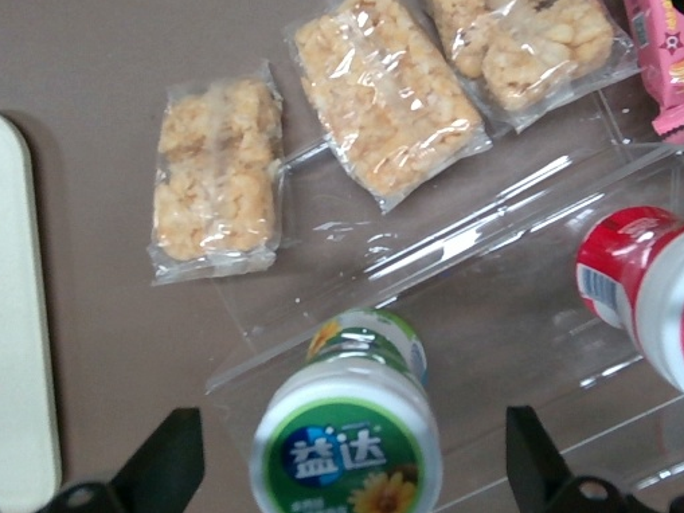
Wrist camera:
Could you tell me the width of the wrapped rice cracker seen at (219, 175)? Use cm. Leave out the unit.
6.7
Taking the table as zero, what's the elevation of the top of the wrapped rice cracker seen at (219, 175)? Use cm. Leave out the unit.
5.7
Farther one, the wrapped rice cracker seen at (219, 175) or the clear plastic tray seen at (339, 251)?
clear plastic tray
